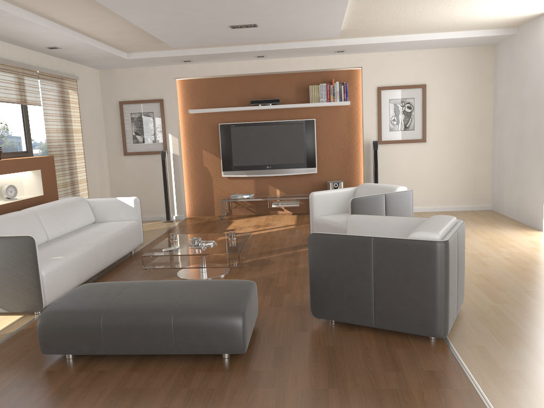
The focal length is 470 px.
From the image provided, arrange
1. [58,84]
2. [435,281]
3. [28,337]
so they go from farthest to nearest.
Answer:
[58,84] > [28,337] > [435,281]

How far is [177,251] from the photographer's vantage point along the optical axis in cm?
441

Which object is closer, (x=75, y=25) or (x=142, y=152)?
(x=75, y=25)

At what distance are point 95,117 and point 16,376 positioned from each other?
5.47 meters

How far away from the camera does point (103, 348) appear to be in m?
2.83

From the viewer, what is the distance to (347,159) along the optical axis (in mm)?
7778

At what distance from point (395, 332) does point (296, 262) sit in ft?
6.32

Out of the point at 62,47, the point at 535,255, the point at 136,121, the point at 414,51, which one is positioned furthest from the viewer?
the point at 136,121

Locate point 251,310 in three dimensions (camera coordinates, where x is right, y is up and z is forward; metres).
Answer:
(-0.13, -0.68, 3.00)

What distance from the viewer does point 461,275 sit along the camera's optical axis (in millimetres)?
3275

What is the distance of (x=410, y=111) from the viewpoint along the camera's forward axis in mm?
7330

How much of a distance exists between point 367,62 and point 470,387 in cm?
580

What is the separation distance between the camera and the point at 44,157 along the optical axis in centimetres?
586

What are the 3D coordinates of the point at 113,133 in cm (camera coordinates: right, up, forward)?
(-262, 116, 780)

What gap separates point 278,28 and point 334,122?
2.68 metres

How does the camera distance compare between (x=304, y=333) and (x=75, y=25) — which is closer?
(x=304, y=333)

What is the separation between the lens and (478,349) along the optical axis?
111 inches

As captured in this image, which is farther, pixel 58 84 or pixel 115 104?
pixel 115 104

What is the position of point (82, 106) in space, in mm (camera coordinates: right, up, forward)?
(-2847, 1466, 7083)

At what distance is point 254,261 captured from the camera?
5.06 metres

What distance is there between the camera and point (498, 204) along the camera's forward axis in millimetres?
7174

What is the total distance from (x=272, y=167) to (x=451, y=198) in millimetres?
2916

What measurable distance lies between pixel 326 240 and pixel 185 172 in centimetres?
528
